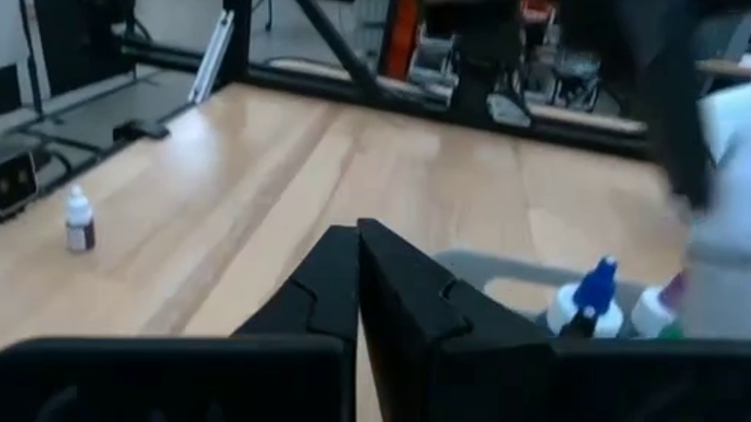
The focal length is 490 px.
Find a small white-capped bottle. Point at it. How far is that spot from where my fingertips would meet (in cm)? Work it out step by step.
Where the fingertips would meet: at (356, 237), depth ≈ 10.9 cm
Small white-capped bottle: at (80, 220), depth ≈ 34.9 cm
Forward = object depth - fingertip depth = 34.9 - 10.9 = 24.0 cm
Right of the fingertips ≈ -17.4 cm
Down from the fingertips ≈ 2.9 cm
Straight-line distance = sqrt(forward^2 + right^2 + down^2) = sqrt(24.0^2 + (-17.4)^2 + 2.9^2) = 29.8 cm
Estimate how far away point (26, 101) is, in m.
2.561
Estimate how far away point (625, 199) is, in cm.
53.6
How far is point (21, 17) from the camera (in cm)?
243.3
